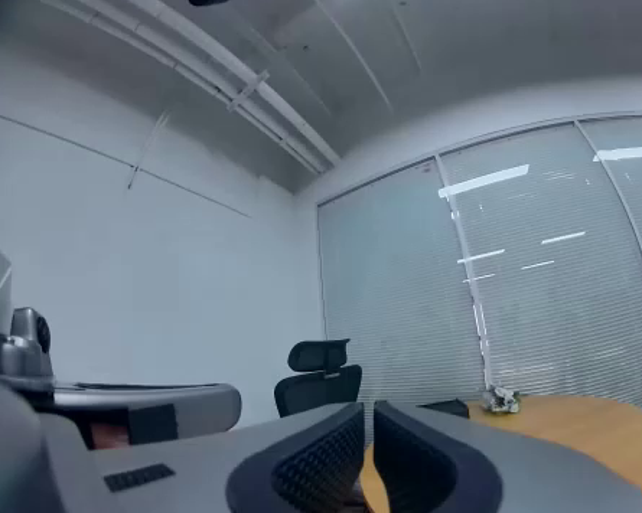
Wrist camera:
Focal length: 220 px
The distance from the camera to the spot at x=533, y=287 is eight hundred twenty-four millimetres.
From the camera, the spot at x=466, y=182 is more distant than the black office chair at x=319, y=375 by three hundred thirteen millimetres.
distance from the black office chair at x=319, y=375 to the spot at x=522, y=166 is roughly one thousand seven hundred thirty-eight millimetres
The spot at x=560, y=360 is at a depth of six hundred ten millimetres.
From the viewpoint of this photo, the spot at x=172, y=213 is one thousand two hundred seventy-nine millimetres away.
